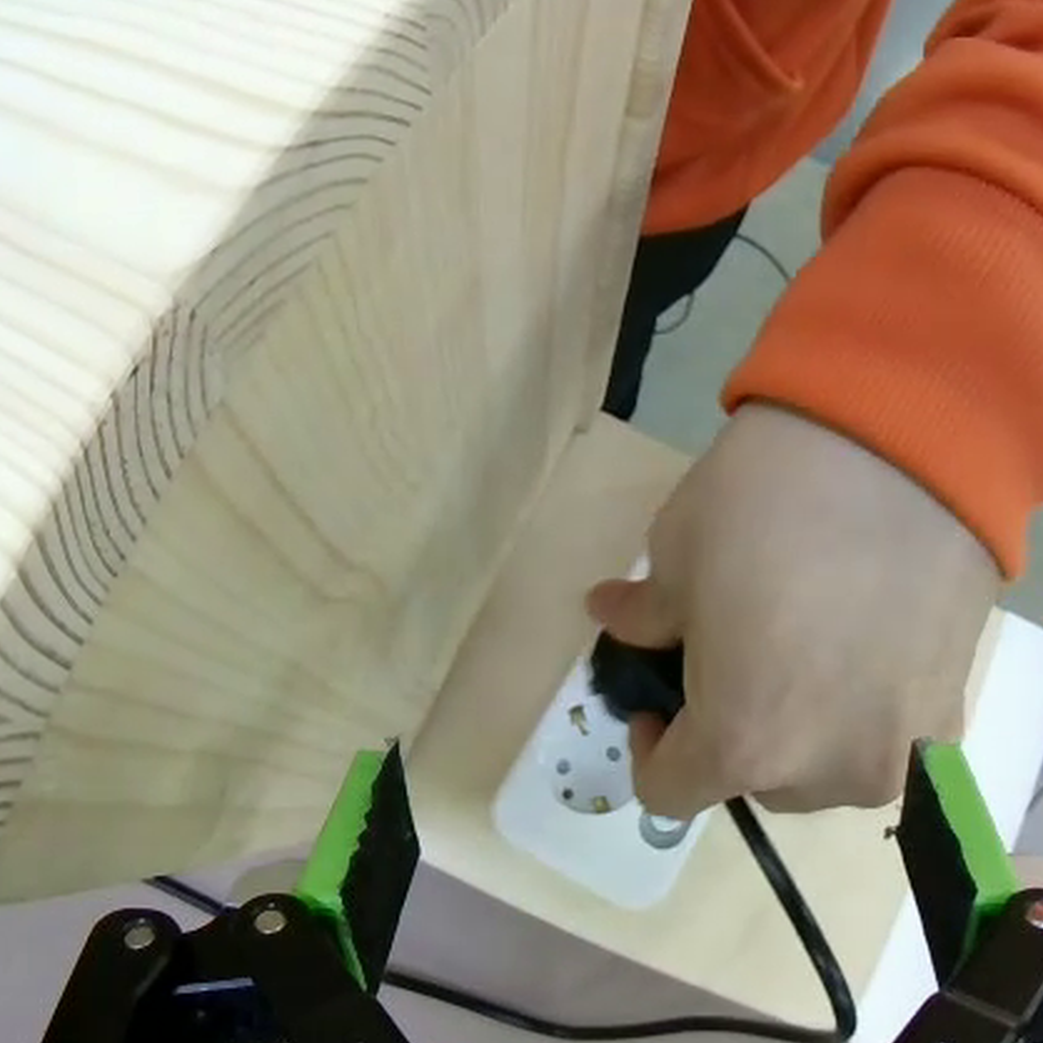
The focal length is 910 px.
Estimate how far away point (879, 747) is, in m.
0.21
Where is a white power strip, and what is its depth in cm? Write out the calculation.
Location: (567, 809)
Endpoints: (530, 740), (698, 839)
Apparent size = sqrt((698 - 530)^2 + (839 - 740)^2) = 195 px
Physical size ≈ 6.8 cm
Distance = focal length * physical size / apparent size = 910 * 6.8 / 195 = 31.7 cm
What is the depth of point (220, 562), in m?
0.11
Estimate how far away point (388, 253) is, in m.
0.11
